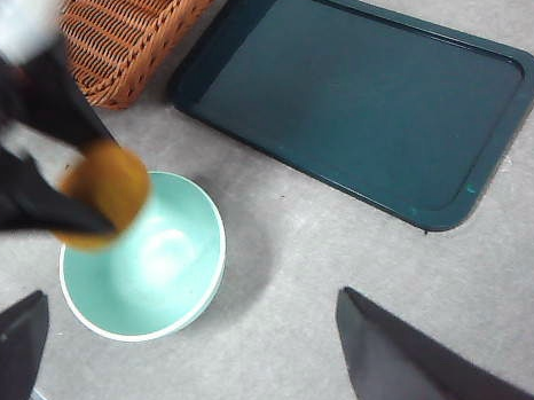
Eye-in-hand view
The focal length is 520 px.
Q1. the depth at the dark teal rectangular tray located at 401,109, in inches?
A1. 15.8 in

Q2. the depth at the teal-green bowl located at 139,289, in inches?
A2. 15.8 in

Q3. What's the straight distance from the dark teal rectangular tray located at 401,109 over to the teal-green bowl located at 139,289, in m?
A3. 0.247 m

